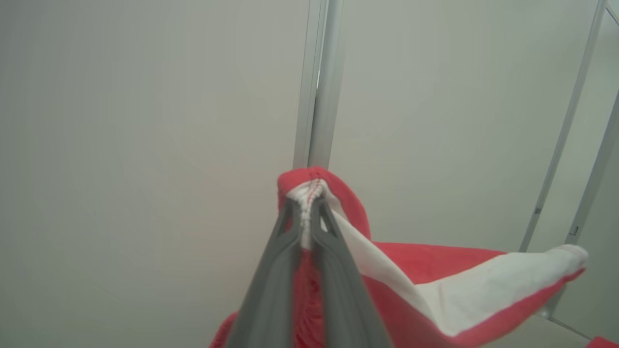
the point at (x=366, y=30) observed depth: 39 cm
depth to the point at (x=117, y=200): 29 cm
distance camera to the point at (x=124, y=242): 31 cm
nearer of the point at (x=403, y=140) and the point at (x=60, y=140): The point at (x=60, y=140)
the point at (x=238, y=32) distance to camera: 30 cm
